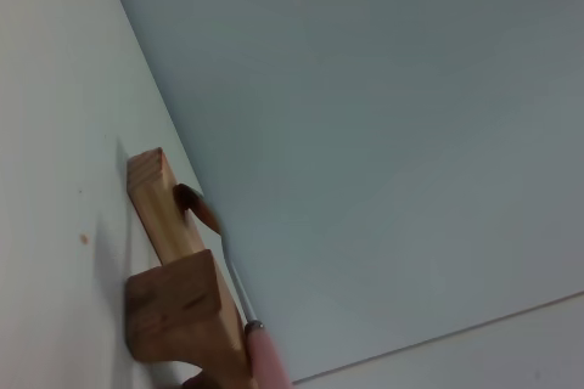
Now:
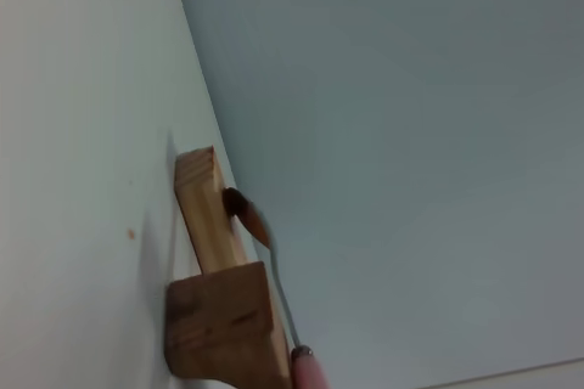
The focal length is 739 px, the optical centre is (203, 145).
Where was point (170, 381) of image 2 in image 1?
[134, 366]
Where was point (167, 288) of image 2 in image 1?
[125, 283]
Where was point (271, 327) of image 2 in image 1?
[220, 307]
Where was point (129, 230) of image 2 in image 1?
[82, 235]
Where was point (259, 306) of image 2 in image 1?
[208, 290]
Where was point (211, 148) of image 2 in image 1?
[159, 149]
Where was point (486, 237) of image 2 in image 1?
[437, 203]
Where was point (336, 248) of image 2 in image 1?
[299, 229]
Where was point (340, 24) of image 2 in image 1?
[277, 16]
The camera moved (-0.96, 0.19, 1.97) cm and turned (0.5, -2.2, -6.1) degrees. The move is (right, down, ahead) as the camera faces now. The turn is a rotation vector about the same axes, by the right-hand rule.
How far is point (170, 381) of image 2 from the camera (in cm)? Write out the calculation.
Match in image 1: (134, 366)
Lens distortion: small
Corrected for the turn = (134, 366) rotated by (-0.5, 2.2, 6.1) degrees = (139, 365)
Disparity in x = 139 - 170 = -31 px
Pixels from centre = 139 - 203 = -64 px
Depth = (focal length * move right - pixels from centre * move ahead) / disparity = (739 * (-0.96) - (-64) * 1.97) / (-31) = (-709.44 - (-126.08)) / (-31) = -583.36 / (-31) = 18.8 cm
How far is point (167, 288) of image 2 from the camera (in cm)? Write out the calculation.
Match in image 1: (125, 283)
Lens distortion: small
Corrected for the turn = (125, 283) rotated by (-0.5, 2.2, 6.1) degrees = (139, 282)
Disparity in x = 139 - 167 = -28 px
Pixels from centre = 139 - 203 = -64 px
Depth = (focal length * move right - pixels from centre * move ahead) / disparity = (739 * (-0.96) - (-64) * 1.97) / (-28) = (-709.44 - (-126.08)) / (-28) = -583.36 / (-28) = 20.8 cm
